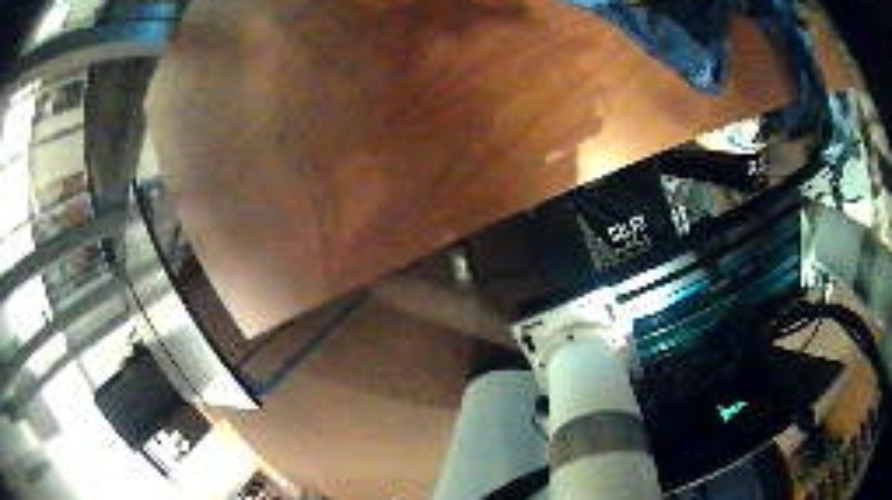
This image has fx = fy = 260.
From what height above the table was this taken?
228 millimetres
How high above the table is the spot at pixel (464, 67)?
0 millimetres
